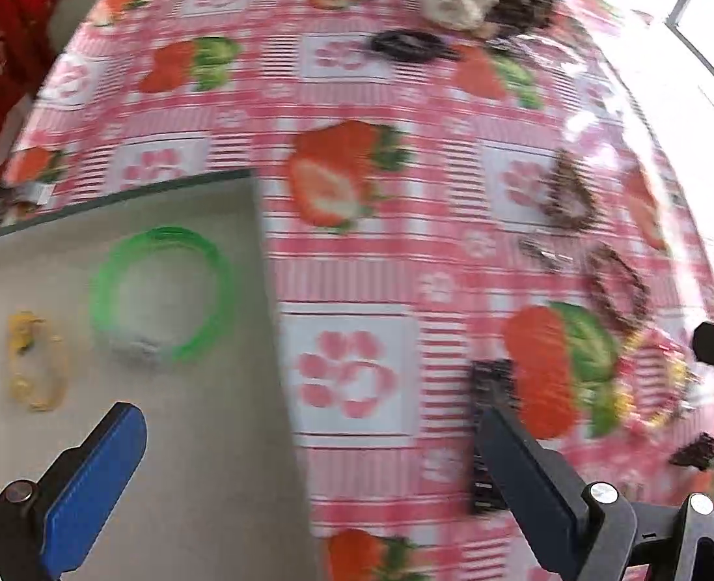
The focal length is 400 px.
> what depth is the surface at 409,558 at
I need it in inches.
Approx. 6.6 in
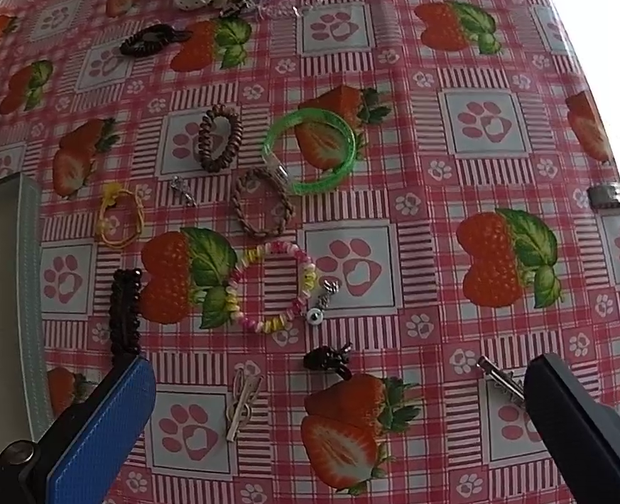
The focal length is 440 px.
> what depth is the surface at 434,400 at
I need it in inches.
Approx. 11.5 in
